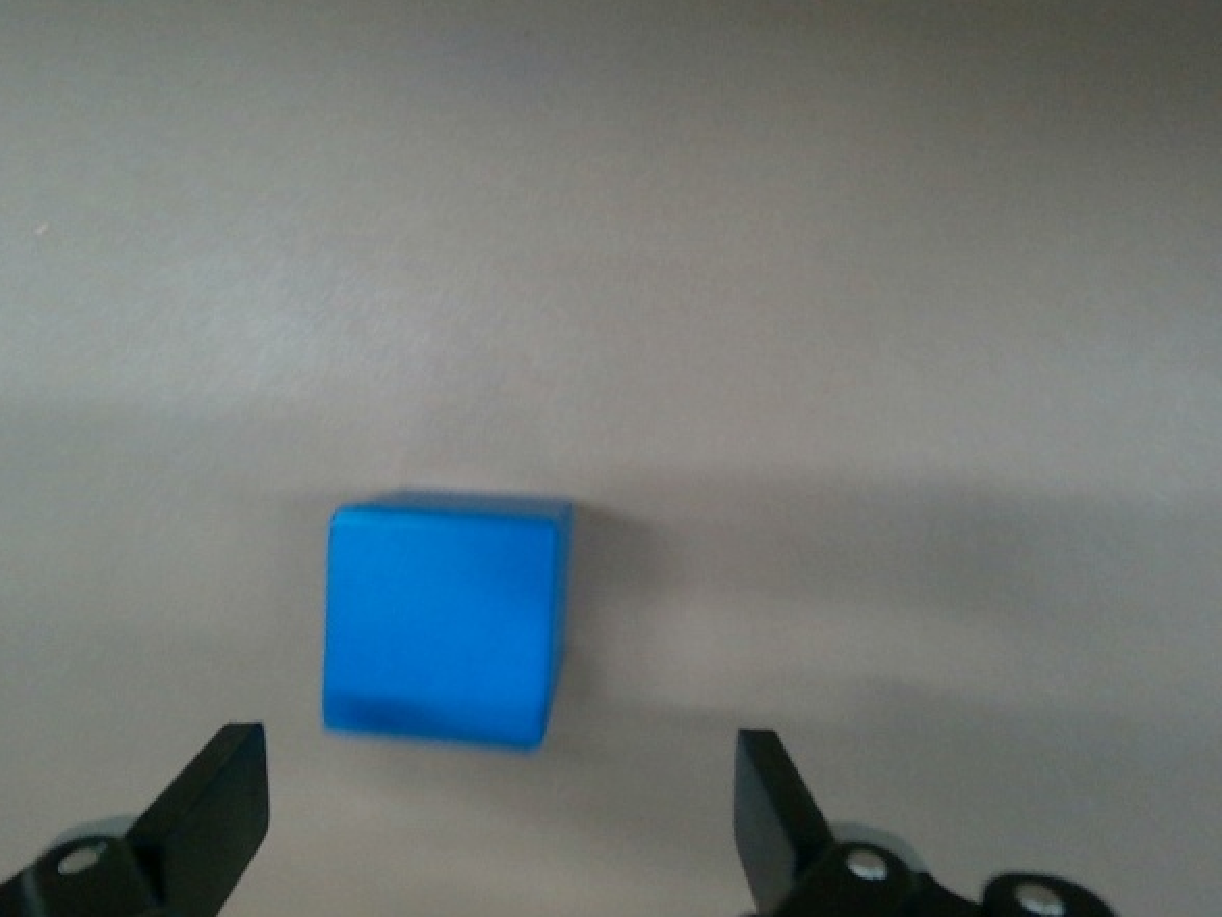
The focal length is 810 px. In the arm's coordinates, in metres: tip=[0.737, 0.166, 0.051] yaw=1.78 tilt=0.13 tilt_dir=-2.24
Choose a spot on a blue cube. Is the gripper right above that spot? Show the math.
Blue cube: at (447, 620)
Spot straight below the gripper: (514, 735)
Error right in the image ~ -0.013 m
Error up in the image ~ 0.024 m
Image right, in the arm's axes = (cos(yaw), sin(yaw)) = (cos(1.78), sin(1.78)) = (-0.208, 0.978)
Image up, in the arm's axes = (-sin(yaw), cos(yaw)) = (-0.978, -0.208)
Move = error right * image right + error up * image up = -0.013 * (-0.208, 0.978) + 0.024 * (-0.978, -0.208) = (-0.021, -0.018) m
New position = tip + move = (0.737, 0.166) + (-0.021, -0.018) = (0.716, 0.148) m
Length of the move = sqrt((-0.021)**2 + (-0.018)**2) = 0.028 m
Lined up (within 0.02 m)? 0.028 >= 0.02, so no
